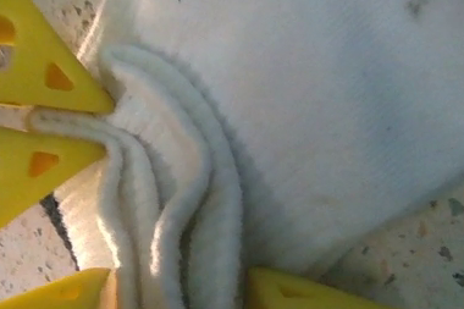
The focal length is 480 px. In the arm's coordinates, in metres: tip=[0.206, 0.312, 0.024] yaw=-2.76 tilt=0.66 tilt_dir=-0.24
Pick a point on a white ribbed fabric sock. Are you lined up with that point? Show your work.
White ribbed fabric sock: pixel (325, 33)
Going straight down, the gripper lands at: (178, 292)
Offset right in the image ≈ 0.026 m
Offset up in the image ≈ 0.049 m
Image right, in the arm's axes = (cos(yaw), sin(yaw)) = (cos(-2.76), sin(-2.76)) = (-0.928, -0.372)
Image up, in the arm's axes = (-sin(yaw), cos(yaw)) = (0.372, -0.928)
Move = offset right * image right + offset up * image up = 0.026 * (-0.928, -0.372) + 0.049 * (0.372, -0.928) = (-0.006, -0.055) m
Goal = tip + move = (0.206, 0.312) + (-0.006, -0.055) = (0.200, 0.257) m
Length of the move = sqrt((-0.006)^2 + (-0.055)^2) = 0.055 m
Lined up (within 0.02 m)? 0.055 >= 0.02, so no
